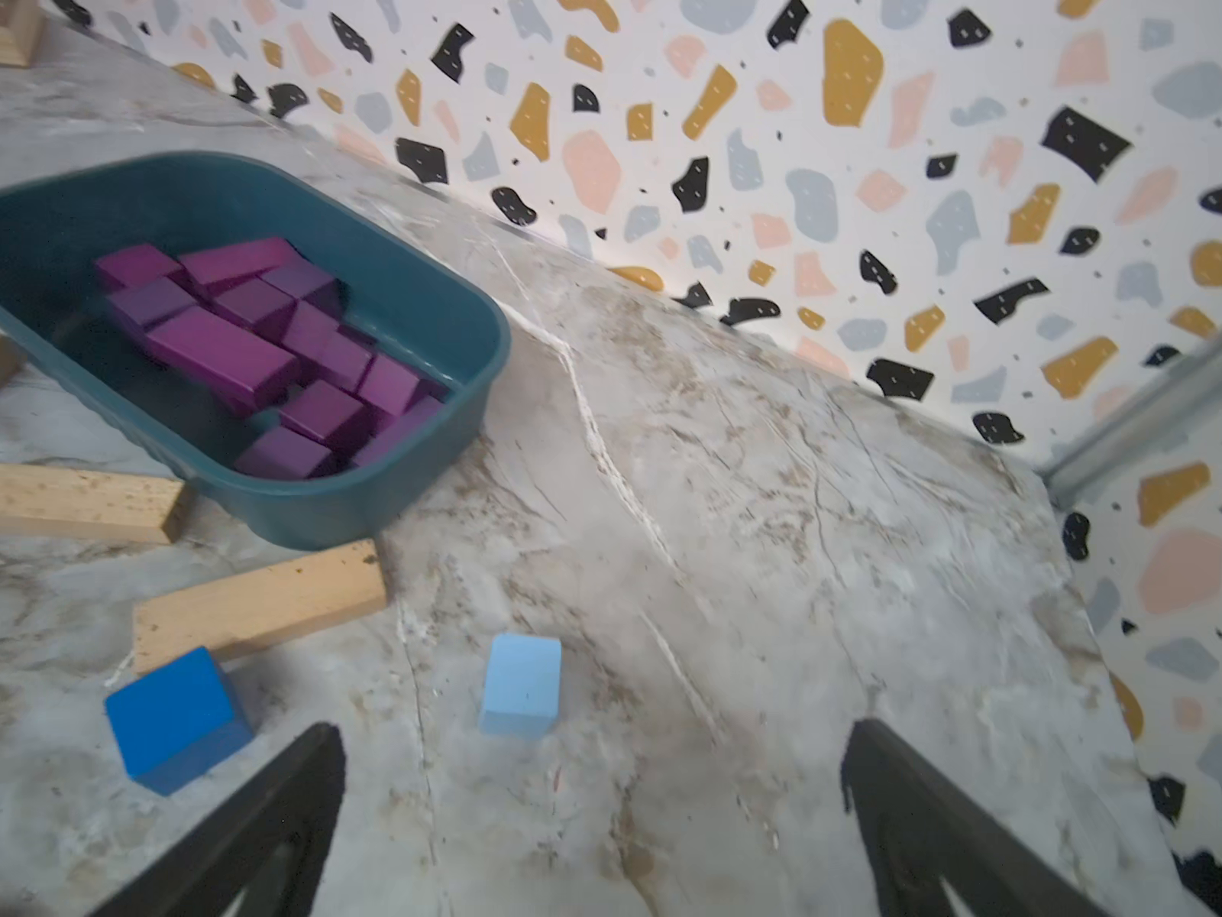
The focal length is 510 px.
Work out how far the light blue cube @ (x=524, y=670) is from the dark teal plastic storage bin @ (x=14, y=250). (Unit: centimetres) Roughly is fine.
about 32 cm
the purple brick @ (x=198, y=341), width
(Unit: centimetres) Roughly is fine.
about 3 cm
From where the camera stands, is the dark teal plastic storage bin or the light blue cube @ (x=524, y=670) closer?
the light blue cube
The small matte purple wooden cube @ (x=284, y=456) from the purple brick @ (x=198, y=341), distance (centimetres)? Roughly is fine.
about 7 cm
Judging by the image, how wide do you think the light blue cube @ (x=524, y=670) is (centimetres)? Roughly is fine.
about 3 cm
